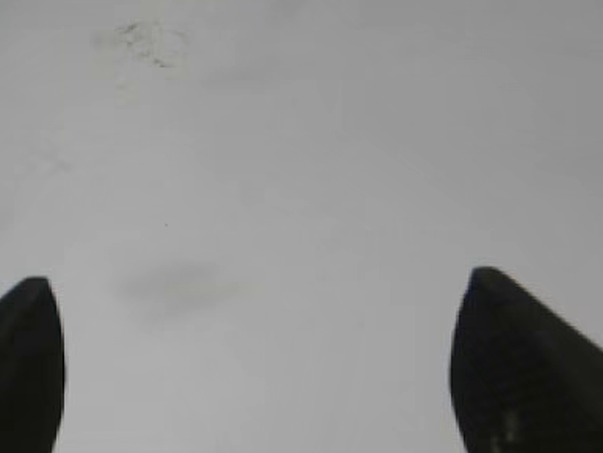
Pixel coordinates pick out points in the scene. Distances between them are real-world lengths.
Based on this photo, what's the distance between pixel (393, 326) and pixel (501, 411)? 25.5 centimetres
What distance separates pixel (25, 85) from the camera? 45.9 centimetres
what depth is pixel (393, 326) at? 36.1 centimetres
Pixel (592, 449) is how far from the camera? 8.4 centimetres
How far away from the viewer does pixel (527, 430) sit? 10.0 centimetres
